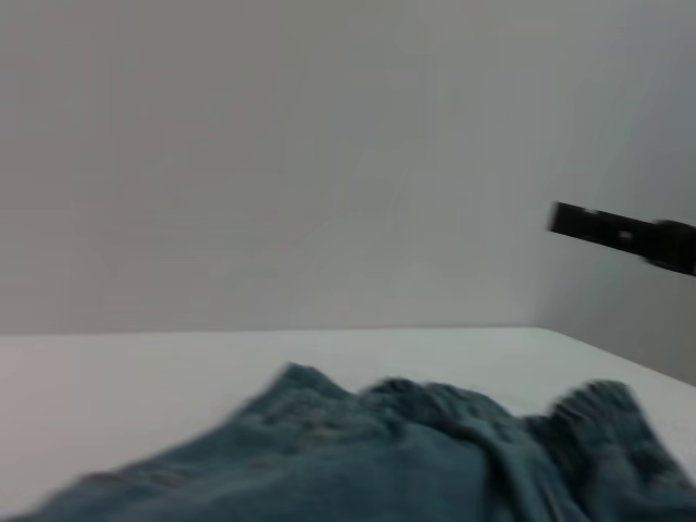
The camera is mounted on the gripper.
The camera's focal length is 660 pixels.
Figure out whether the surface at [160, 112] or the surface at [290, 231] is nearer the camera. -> The surface at [160, 112].
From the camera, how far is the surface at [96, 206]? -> 18.6 in.
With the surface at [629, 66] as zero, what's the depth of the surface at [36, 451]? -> -19.2 in.
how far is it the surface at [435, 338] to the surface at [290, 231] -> 8.5 in.
